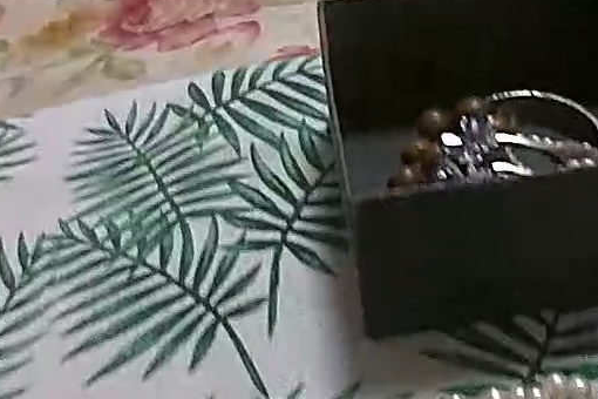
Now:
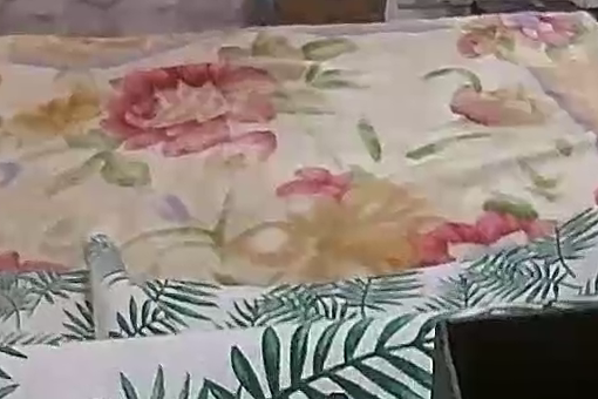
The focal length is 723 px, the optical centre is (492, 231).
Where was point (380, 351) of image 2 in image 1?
[300, 72]
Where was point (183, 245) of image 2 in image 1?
hidden
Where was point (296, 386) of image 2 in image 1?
[234, 98]
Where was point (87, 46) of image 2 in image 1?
out of view
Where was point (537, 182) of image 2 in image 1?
hidden
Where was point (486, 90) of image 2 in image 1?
out of view
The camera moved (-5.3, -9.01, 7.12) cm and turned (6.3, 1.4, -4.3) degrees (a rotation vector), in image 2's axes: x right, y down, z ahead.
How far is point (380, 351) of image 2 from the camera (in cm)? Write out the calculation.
Match in image 1: (300, 72)
Lens distortion: too large to triangulate
Depth: about 26.2 cm
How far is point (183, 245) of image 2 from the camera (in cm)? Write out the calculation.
Match in image 1: hidden, so can't triangulate
Depth: about 71.9 cm
